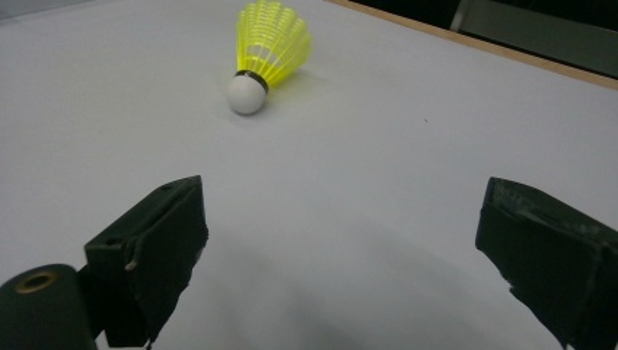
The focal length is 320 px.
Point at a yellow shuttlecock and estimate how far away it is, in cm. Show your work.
Pixel: (273, 37)
Opposite edges: (238, 54), (302, 63)
Apparent span = sqrt((302 - 238)^2 + (63 - 54)^2) = 65 px
Real span: about 5.1 cm
Depth = focal length * real span / apparent span = 320 * 5.1 / 65 = 25.1 cm
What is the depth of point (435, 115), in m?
0.254
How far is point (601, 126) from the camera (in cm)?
26.5
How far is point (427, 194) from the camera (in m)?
0.190
